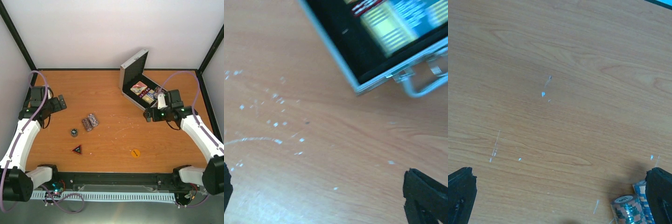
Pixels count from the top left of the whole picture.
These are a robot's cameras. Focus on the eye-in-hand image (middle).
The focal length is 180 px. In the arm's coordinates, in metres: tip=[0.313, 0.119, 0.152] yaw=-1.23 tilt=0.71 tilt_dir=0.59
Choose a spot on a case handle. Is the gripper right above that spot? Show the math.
Case handle: at (431, 85)
Spot straight below the gripper: (344, 158)
Offset right in the picture ≈ 0.110 m
Offset up in the picture ≈ 0.085 m
Picture right, in the arm's axes = (cos(yaw), sin(yaw)) = (cos(-1.23), sin(-1.23)) = (0.334, -0.942)
Picture up, in the arm's axes = (-sin(yaw), cos(yaw)) = (0.942, 0.334)
Move = offset right × picture right + offset up × picture up = 0.110 × (0.334, -0.942) + 0.085 × (0.942, 0.334) = (0.117, -0.075) m
Goal = tip + move = (0.313, 0.119) + (0.117, -0.075) = (0.430, 0.044) m
Distance to move = √(0.117² + (-0.075)²) = 0.139 m
Lined up (within 0.02 m)? 0.139 ≥ 0.02, so no
